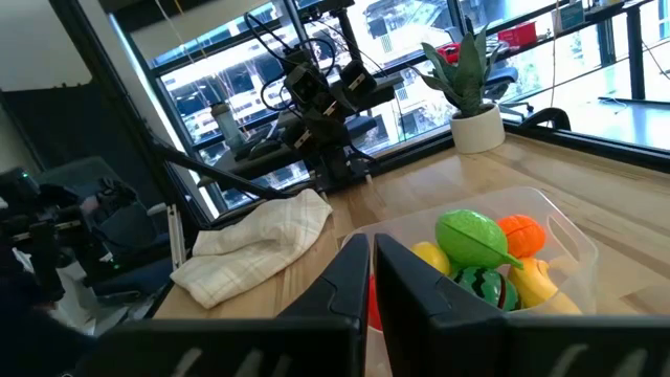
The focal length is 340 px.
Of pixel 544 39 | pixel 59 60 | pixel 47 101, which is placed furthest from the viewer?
pixel 59 60

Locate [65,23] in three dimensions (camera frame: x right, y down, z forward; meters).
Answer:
(-0.528, -0.316, 0.643)

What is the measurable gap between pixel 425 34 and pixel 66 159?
3408 mm

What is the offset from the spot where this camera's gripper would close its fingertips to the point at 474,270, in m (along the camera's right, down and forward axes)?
(0.101, 0.050, 0.177)

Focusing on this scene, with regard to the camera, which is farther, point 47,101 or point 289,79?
point 47,101

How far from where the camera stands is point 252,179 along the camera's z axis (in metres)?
1.220

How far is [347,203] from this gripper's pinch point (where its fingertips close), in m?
0.598

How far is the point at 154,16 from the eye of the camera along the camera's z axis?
3.395m

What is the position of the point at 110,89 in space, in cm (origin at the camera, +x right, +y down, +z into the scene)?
(-46.5, -20.0, 67.8)

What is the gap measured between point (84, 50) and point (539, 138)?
89.9cm

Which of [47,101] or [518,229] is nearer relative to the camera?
[518,229]

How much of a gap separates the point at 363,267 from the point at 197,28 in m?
4.006

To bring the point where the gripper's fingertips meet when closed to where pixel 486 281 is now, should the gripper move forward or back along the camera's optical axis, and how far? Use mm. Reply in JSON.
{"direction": "forward", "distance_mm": 158}

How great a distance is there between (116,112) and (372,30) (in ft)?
10.402

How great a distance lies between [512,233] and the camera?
30.1 cm

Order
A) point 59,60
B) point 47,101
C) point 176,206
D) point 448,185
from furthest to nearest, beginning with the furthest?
1. point 59,60
2. point 47,101
3. point 176,206
4. point 448,185

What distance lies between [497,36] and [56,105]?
3.497 metres

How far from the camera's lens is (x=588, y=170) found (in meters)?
0.483

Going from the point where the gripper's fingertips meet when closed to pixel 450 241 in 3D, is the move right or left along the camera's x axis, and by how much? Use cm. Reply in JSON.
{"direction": "right", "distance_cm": 8.6}

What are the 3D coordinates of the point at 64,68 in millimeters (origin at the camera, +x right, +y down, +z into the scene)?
(-2487, -1081, 3018)

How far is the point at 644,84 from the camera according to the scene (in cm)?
295.2

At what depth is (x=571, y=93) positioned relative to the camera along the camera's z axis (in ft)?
11.355

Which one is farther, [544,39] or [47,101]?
[47,101]

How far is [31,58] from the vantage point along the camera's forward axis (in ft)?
9.161

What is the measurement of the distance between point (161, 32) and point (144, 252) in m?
3.409

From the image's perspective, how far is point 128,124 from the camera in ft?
2.285

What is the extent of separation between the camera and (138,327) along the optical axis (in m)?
0.035
